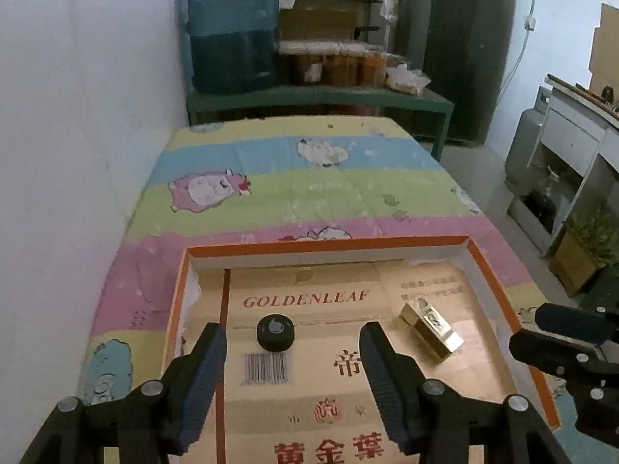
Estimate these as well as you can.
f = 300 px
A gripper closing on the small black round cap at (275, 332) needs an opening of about 0.030 m.
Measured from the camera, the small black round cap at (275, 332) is 0.226 m away.
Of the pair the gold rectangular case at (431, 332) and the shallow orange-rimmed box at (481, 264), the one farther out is the shallow orange-rimmed box.
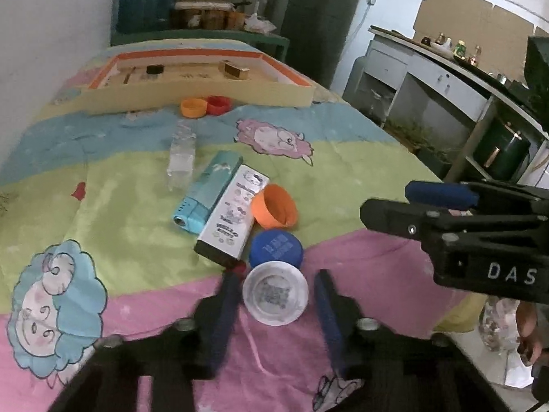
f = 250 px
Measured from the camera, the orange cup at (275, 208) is 0.160 m away.
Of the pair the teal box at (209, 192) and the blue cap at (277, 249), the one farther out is the teal box.
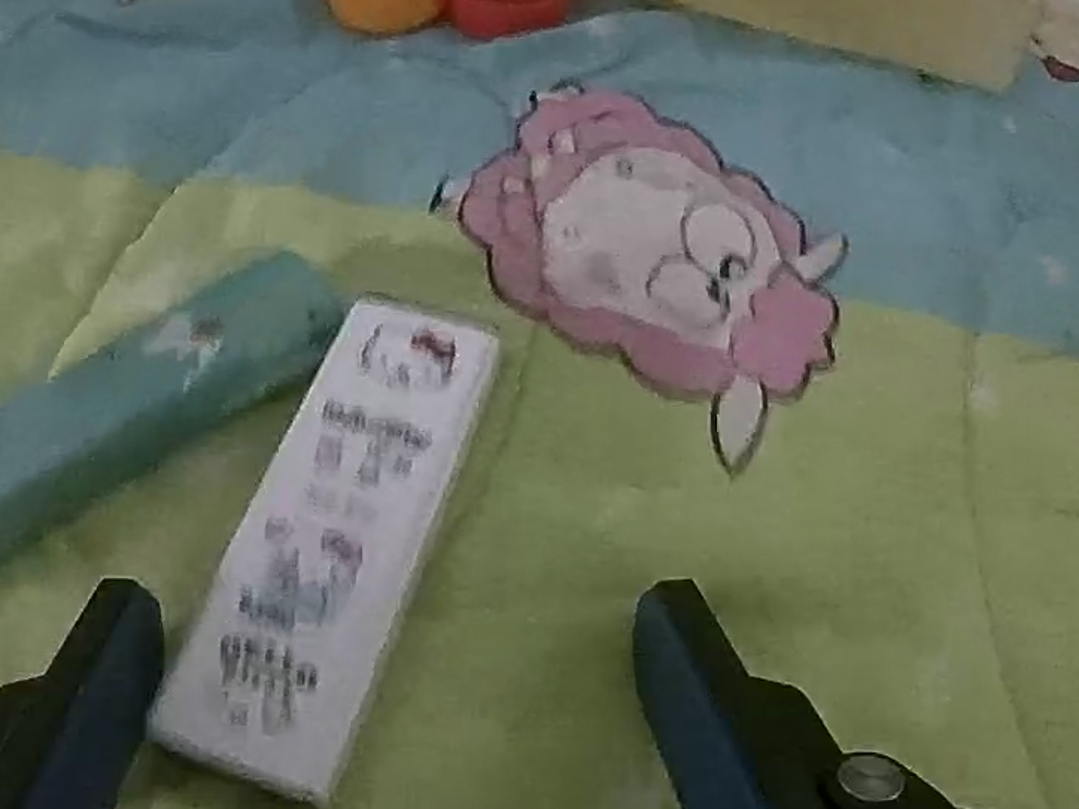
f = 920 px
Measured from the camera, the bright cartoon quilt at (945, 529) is 0.130 m away.
